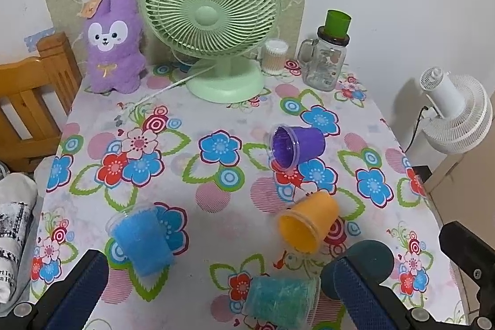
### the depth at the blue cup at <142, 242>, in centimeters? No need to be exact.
32 centimeters

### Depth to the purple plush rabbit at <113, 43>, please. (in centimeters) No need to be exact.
48 centimeters

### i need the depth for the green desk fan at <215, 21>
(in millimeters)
357 millimeters

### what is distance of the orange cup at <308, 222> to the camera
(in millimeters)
328 millimeters

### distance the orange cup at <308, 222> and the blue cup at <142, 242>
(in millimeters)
210 millimeters

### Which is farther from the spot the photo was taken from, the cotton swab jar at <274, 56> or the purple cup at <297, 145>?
the cotton swab jar

